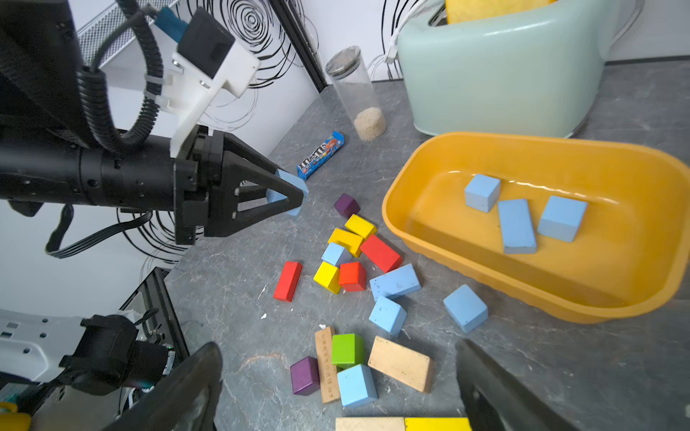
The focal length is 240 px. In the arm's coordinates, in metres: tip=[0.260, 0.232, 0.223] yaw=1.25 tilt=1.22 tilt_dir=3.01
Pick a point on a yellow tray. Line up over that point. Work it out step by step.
Yellow tray: at (607, 276)
Where the gripper would land: (436, 405)
Error right in the picture ≈ 0.180 m
Error up in the picture ≈ 0.086 m
Picture right, in the arm's axes = (cos(yaw), sin(yaw)) = (cos(1.25), sin(1.25)) = (0.315, 0.949)
Picture up, in the arm's axes = (-sin(yaw), cos(yaw)) = (-0.949, 0.315)
Move = error right · picture right + error up · picture up = 0.180 · (0.315, 0.949) + 0.086 · (-0.949, 0.315) = (-0.025, 0.198) m
Goal = tip + move = (0.260, 0.232) + (-0.025, 0.198) = (0.235, 0.430) m
Length of the move = √((-0.025)² + 0.198²) = 0.200 m
Lined up to begin with (within 0.02 m)? 0.200 ≥ 0.02, so no
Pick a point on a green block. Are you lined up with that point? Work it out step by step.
Green block: at (348, 343)
Where the gripper would land: (436, 405)
Error right in the picture ≈ -0.079 m
Error up in the picture ≈ 0.055 m
Picture right, in the arm's axes = (cos(yaw), sin(yaw)) = (cos(1.25), sin(1.25)) = (0.315, 0.949)
Picture up, in the arm's axes = (-sin(yaw), cos(yaw)) = (-0.949, 0.315)
Move = error right · picture right + error up · picture up = -0.079 · (0.315, 0.949) + 0.055 · (-0.949, 0.315) = (-0.077, -0.058) m
Goal = tip + move = (0.260, 0.232) + (-0.077, -0.058) = (0.183, 0.174) m
Length of the move = √((-0.077)² + (-0.058)²) = 0.096 m
Lined up (within 0.02 m)? 0.096 ≥ 0.02, so no
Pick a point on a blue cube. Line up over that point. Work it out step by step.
Blue cube: at (564, 211)
Where the gripper would land: (436, 405)
Error right in the picture ≈ 0.169 m
Error up in the picture ≈ 0.142 m
Picture right, in the arm's axes = (cos(yaw), sin(yaw)) = (cos(1.25), sin(1.25)) = (0.315, 0.949)
Picture up, in the arm's axes = (-sin(yaw), cos(yaw)) = (-0.949, 0.315)
Move = error right · picture right + error up · picture up = 0.169 · (0.315, 0.949) + 0.142 · (-0.949, 0.315) = (-0.082, 0.205) m
Goal = tip + move = (0.260, 0.232) + (-0.082, 0.205) = (0.178, 0.437) m
Length of the move = √((-0.082)² + 0.205²) = 0.221 m
Lined up to begin with (within 0.02 m)? 0.221 ≥ 0.02, so no
